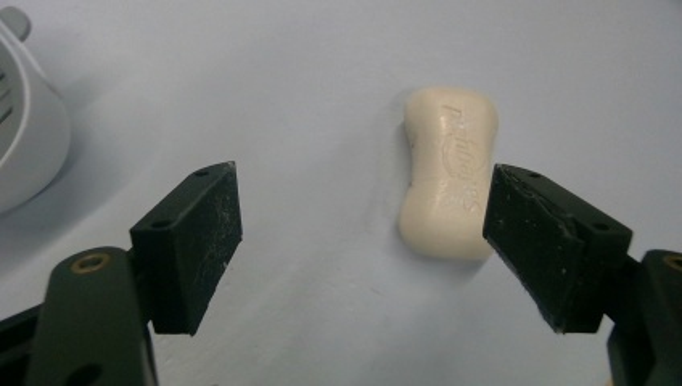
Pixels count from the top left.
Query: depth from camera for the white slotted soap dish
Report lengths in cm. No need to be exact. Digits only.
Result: 14
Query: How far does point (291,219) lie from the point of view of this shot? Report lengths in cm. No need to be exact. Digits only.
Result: 19
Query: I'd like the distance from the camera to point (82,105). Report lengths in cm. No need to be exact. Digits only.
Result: 20
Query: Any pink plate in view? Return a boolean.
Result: False
